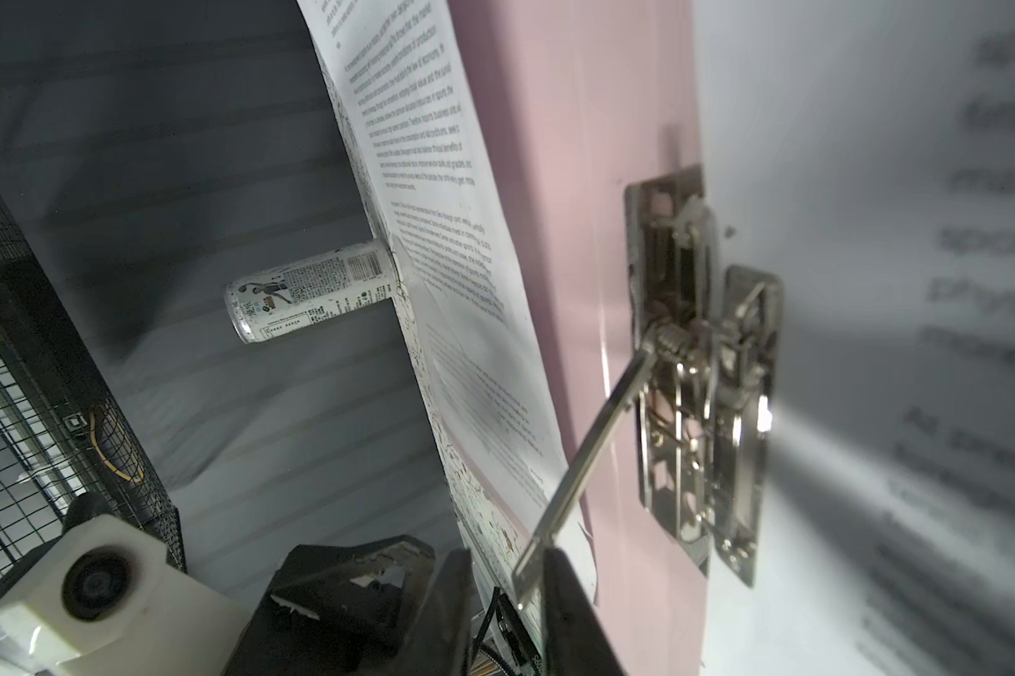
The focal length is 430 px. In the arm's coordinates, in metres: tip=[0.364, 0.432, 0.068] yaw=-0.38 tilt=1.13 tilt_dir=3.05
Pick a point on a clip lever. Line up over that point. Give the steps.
Clip lever: pixel (584, 459)
Spot straight below the gripper: (660, 482)
Gap right in the picture ≈ -0.007 m
Gap up in the picture ≈ 0.015 m
Picture right, in the arm's axes = (cos(yaw), sin(yaw)) = (cos(-0.38), sin(-0.38)) = (0.929, -0.371)
Picture up, in the arm's axes = (-sin(yaw), cos(yaw)) = (0.371, 0.929)
Move = gap right · picture right + gap up · picture up = -0.007 · (0.929, -0.371) + 0.015 · (0.371, 0.929) = (-0.001, 0.017) m
Goal = tip + move = (0.364, 0.432) + (-0.001, 0.017) = (0.363, 0.449) m
Distance to move = √((-0.001)² + 0.017²) = 0.017 m
Already lined up (within 0.02 m)? 0.017 < 0.02, so yes
